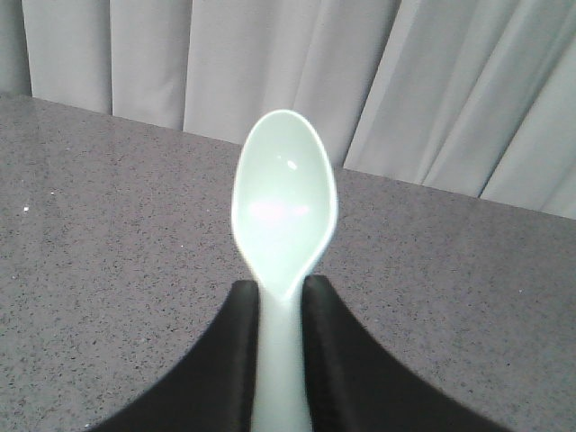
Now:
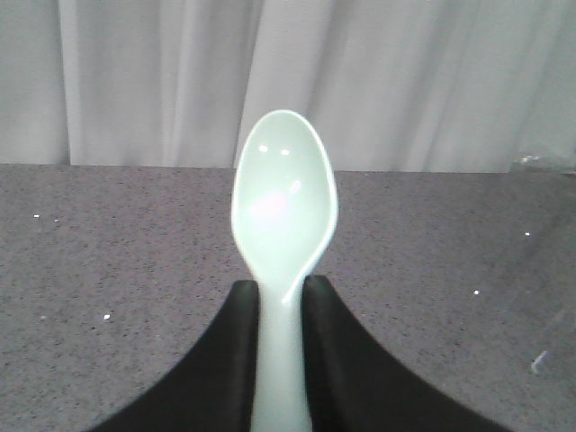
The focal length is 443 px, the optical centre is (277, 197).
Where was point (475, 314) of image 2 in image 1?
out of view
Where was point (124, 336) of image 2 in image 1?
[413, 319]
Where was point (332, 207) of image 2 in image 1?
moved
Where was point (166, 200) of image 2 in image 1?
[426, 214]
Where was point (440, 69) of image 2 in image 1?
out of view
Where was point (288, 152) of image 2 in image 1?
moved
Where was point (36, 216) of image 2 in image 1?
hidden
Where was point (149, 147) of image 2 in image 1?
[411, 165]
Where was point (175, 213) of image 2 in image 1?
[437, 228]
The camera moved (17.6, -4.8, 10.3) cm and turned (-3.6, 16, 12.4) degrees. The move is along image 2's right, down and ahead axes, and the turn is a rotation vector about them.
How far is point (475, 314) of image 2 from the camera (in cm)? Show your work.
Match in image 1: out of view, so can't triangulate
Estimated depth ≈ 52.6 cm
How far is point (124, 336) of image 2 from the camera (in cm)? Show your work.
Match in image 1: (413, 319)
Lens distortion: small
Corrected for the turn = (413, 319) rotated by (3.6, -16, -12.4) degrees = (304, 267)
Disparity in x = 304 - 124 = 180 px
Pixels from centre = 304 - 277 = 27 px
Depth = (focal length · move right - pixels from centre · move ahead) / disparity = (443 · 17.6 - 27 · 10.3) / 180 = (7796.8 - 278.1) / 180 = 7518.7 / 180 = 41.8 cm
